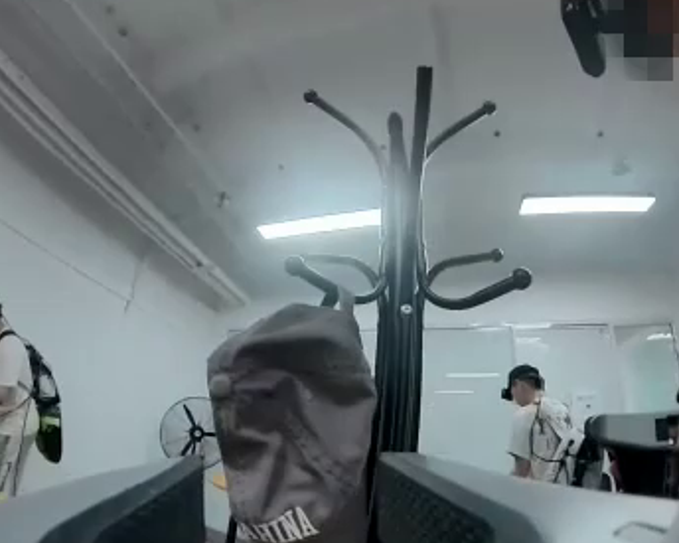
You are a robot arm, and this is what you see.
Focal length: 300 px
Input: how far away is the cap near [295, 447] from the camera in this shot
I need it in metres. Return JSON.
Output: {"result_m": 0.18}
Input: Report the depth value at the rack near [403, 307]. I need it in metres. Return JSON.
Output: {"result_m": 0.33}
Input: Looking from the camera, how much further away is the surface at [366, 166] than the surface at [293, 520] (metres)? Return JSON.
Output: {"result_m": 3.17}
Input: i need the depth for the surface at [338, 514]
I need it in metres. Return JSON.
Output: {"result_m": 0.17}
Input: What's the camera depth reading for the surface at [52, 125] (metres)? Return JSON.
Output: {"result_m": 1.48}
